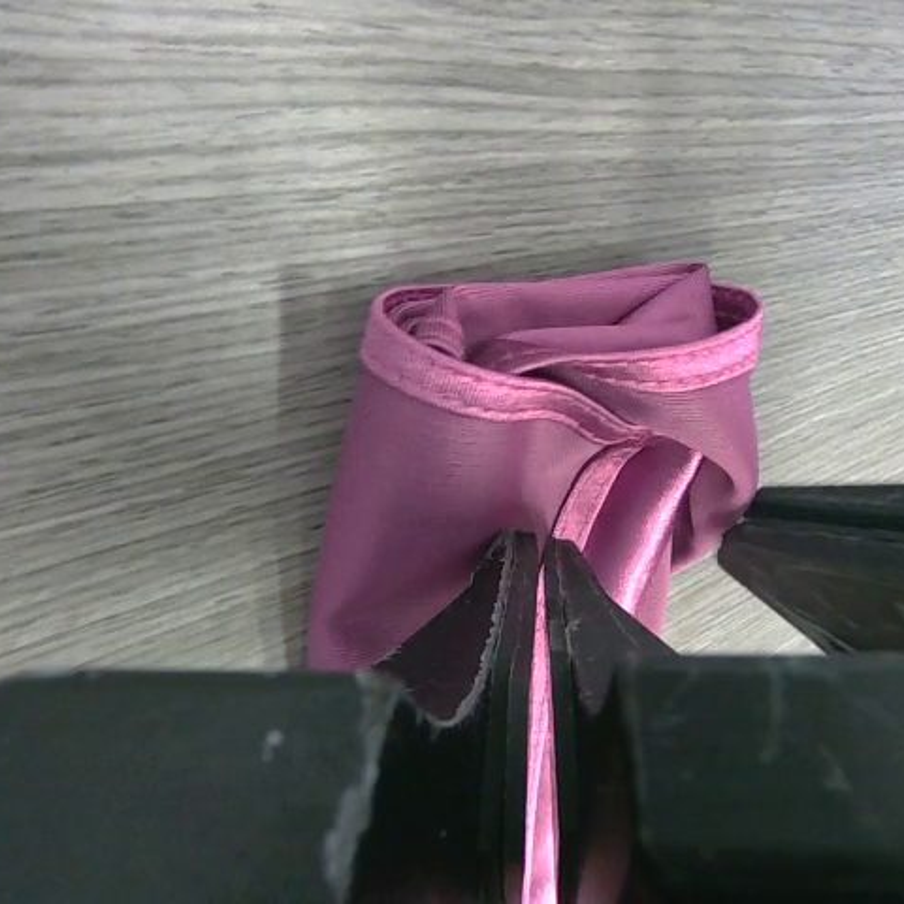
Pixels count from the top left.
Looking down the gripper's axis, how far ahead of the tips is the cloth located at (x=575, y=409)? In centimeters, please. Return JSON.
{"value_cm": 0.5}

Left/right offset of the cloth located at (x=575, y=409) with respect to the end effector? In centimeters, please. Return JSON. Count right as positive.
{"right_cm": 0.7}

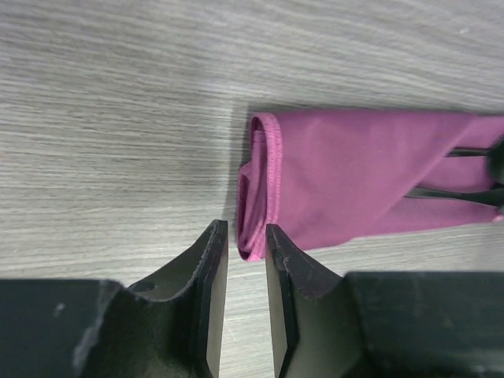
Looking down the gripper's axis, how far ahead of the tips is the cloth located at (x=329, y=175)? In centimeters, please. Return JSON.
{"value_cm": 4.0}

Left/right offset of the cloth located at (x=329, y=175) with respect to the end effector? In centimeters, please. Return JSON. Use signs: + is right.
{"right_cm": 4.8}

